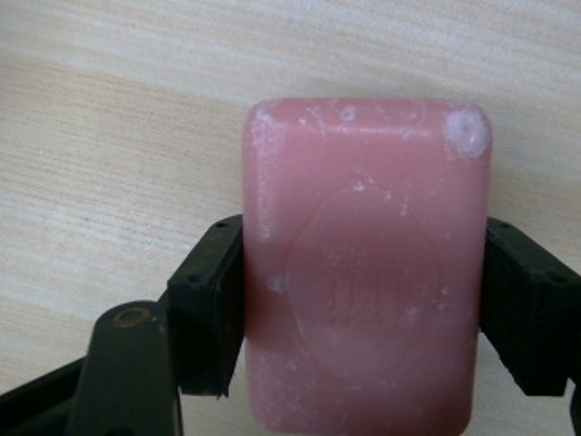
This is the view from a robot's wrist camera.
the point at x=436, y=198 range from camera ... 7.0 centimeters
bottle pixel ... No bottle in this image
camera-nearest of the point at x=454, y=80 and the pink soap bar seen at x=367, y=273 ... The pink soap bar seen at x=367, y=273
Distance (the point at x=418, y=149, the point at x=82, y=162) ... 11.2 centimeters
